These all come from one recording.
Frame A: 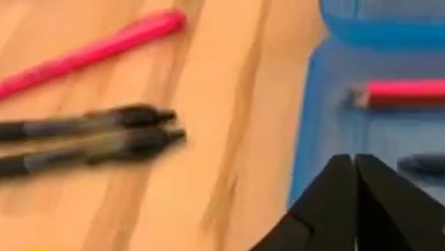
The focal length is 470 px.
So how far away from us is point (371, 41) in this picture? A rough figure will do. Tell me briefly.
About 250 millimetres from the camera.

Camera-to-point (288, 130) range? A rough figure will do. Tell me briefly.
About 252 millimetres from the camera.

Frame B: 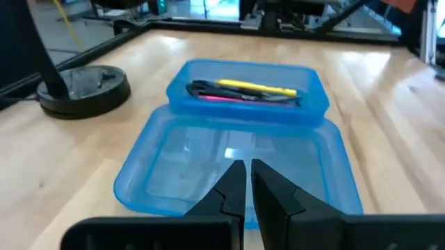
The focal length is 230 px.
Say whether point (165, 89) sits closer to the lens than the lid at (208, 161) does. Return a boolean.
False

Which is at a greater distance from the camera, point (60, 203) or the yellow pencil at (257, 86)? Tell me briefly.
Looks like the yellow pencil at (257, 86).

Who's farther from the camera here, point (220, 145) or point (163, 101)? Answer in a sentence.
Point (163, 101) lies farther out.

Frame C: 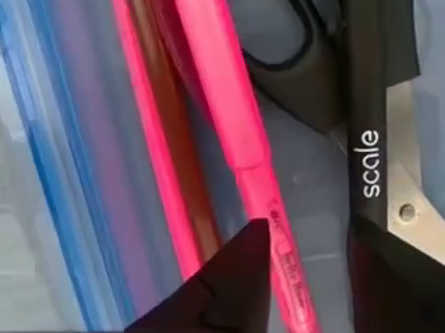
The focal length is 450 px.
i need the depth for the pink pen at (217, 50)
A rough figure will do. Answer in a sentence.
The pink pen at (217, 50) sits about 104 millimetres away.

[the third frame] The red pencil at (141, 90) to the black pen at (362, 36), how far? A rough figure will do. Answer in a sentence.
It's about 58 millimetres.

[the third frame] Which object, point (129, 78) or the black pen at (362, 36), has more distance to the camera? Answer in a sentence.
The farther one is point (129, 78).

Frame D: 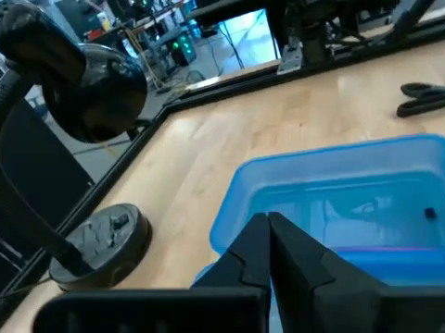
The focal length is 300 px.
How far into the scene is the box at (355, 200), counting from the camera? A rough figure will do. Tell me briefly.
Looks like 302 millimetres.

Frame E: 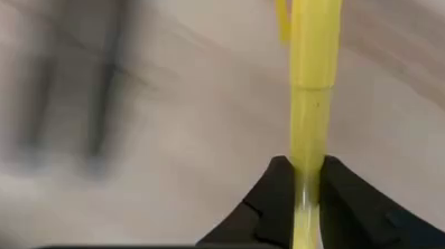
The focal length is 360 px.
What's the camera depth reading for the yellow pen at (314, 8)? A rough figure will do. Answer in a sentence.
I'd estimate 82 millimetres.

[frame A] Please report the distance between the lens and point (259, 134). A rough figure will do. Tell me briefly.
255 millimetres or so.

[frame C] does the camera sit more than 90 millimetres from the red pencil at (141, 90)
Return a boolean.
True

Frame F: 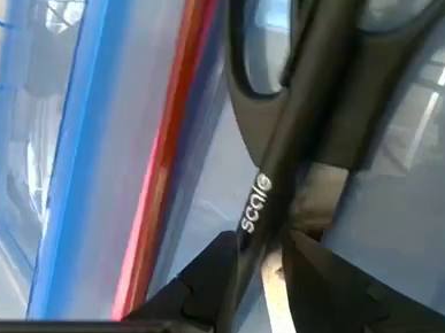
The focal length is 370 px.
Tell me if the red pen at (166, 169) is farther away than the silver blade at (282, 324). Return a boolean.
True

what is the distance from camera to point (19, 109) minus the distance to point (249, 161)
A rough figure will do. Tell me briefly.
Estimated 86 millimetres.

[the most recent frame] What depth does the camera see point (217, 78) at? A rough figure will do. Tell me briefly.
Around 132 millimetres.

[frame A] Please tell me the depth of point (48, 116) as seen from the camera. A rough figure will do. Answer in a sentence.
The camera is 303 millimetres from point (48, 116).

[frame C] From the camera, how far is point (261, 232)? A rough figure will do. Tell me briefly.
Approximately 97 millimetres.

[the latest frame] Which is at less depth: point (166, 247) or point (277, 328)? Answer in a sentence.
Pretty sure it's point (277, 328).

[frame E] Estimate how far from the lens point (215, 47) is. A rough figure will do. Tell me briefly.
Somewhere near 122 millimetres.

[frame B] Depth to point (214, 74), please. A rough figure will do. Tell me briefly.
Estimated at 389 millimetres.

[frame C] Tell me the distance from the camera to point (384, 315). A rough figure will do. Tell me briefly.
Estimated at 80 millimetres.

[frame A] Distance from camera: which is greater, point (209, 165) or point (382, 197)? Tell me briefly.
Point (209, 165).

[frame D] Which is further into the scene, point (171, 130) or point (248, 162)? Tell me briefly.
Point (171, 130), I'd say.

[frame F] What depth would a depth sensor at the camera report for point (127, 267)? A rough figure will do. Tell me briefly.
Depth: 146 millimetres.

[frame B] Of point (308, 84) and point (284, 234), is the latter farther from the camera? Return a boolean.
False

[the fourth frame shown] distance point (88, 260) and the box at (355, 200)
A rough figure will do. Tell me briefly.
Close to 308 millimetres.

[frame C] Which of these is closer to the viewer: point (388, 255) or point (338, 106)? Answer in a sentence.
Point (388, 255) sits closer.

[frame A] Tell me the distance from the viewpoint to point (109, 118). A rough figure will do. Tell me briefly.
Depth: 276 millimetres.

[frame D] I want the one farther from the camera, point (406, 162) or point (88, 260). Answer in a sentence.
Point (88, 260) is the farther one.

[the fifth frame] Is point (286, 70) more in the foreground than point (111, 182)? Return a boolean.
True

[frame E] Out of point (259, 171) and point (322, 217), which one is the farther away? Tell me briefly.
Probably point (259, 171).

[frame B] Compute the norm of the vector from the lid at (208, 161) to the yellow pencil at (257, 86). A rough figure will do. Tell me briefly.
About 155 millimetres, straight-line.

